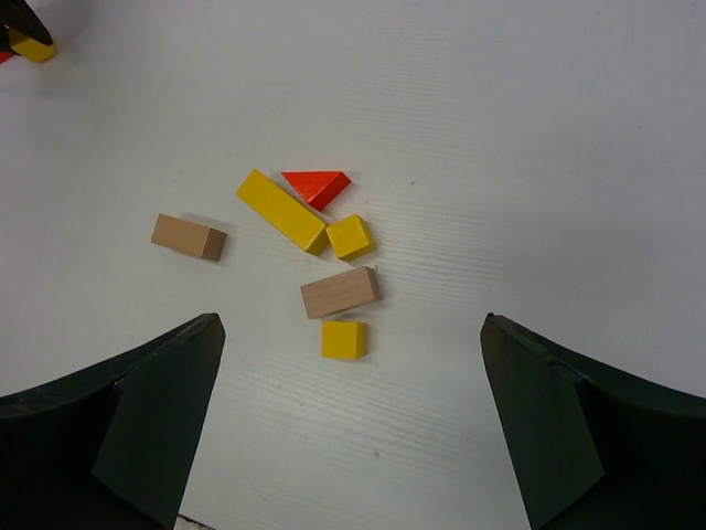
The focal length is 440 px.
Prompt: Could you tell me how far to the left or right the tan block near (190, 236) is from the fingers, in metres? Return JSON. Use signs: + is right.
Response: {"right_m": -0.124}

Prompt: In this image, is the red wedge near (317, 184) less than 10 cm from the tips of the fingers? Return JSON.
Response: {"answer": false}

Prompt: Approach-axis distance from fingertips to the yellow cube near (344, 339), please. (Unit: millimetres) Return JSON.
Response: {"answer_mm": 71}

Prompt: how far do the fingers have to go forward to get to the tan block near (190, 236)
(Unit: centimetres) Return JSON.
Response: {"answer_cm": 15.3}

